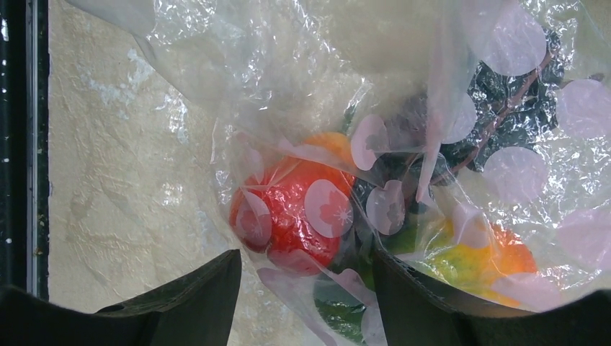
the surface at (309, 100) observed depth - 17.9 cm
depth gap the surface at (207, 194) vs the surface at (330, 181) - 5.1 cm
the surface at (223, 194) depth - 18.7 cm
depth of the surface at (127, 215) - 18.5 cm
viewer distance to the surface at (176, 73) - 17.0 cm
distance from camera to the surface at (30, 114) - 16.6 cm
